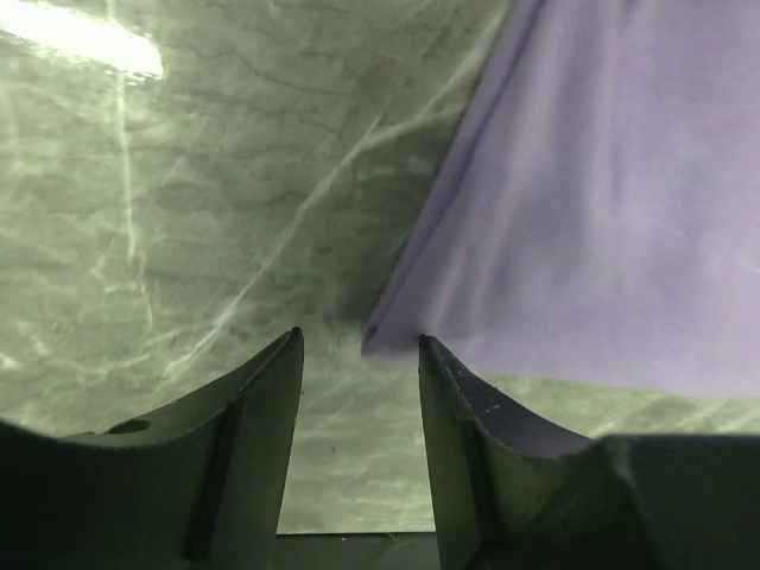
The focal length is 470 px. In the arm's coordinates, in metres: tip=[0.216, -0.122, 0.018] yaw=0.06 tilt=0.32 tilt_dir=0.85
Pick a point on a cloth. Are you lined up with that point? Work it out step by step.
Cloth: at (584, 244)
Where the gripper would land: (353, 319)
Gap right in the picture ≈ 0.079 m
Gap up in the picture ≈ 0.022 m
Picture right, in the arm's axes = (cos(yaw), sin(yaw)) = (cos(0.06), sin(0.06)) = (0.998, 0.060)
Picture up, in the arm's axes = (-sin(yaw), cos(yaw)) = (-0.060, 0.998)
Move = gap right * picture right + gap up * picture up = 0.079 * (0.998, 0.060) + 0.022 * (-0.060, 0.998) = (0.078, 0.027) m
New position = tip + move = (0.216, -0.122) + (0.078, 0.027) = (0.294, -0.095) m
Distance to move = sqrt(0.078^2 + 0.027^2) = 0.083 m
Lined up (within 0.02 m)? 0.083 >= 0.02, so no
